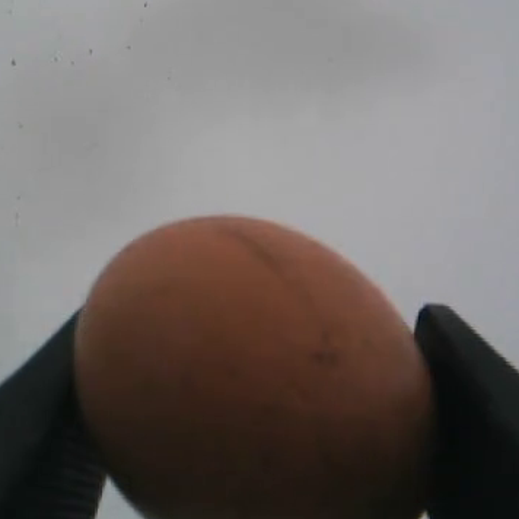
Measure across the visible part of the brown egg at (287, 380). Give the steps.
Real span: about 4.5 cm
Opposite edges: (77, 380), (429, 380)
Span in pixels = 429 - 77 = 352 px
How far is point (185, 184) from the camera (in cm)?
41.1
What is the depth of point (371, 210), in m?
0.365
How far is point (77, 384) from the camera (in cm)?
9.2
